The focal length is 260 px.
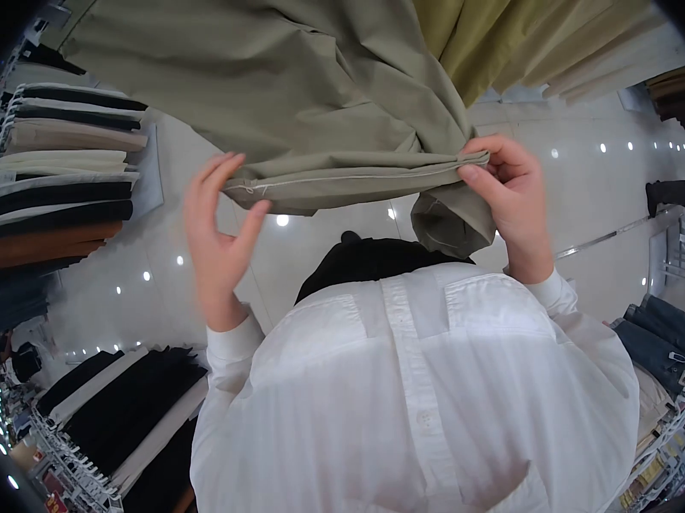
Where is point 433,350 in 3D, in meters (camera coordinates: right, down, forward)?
(0.064, 0.067, 0.169)

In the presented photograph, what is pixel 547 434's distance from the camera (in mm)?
98

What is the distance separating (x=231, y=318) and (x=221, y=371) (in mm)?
95

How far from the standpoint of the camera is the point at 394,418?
14.0 cm

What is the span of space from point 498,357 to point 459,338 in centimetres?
3.2

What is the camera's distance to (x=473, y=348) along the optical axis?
0.155 m

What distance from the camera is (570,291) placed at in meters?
0.248

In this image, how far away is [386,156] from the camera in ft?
0.607

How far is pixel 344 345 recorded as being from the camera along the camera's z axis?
6.98 inches

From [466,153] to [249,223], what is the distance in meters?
0.182

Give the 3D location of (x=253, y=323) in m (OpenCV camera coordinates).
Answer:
(-0.114, 0.085, 0.315)

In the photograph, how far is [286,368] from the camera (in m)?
0.180

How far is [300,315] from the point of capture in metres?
0.204

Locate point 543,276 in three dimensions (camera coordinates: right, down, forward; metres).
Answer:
(0.216, 0.019, 0.222)

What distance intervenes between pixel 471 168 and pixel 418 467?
0.675 ft

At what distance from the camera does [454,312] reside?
0.171 metres
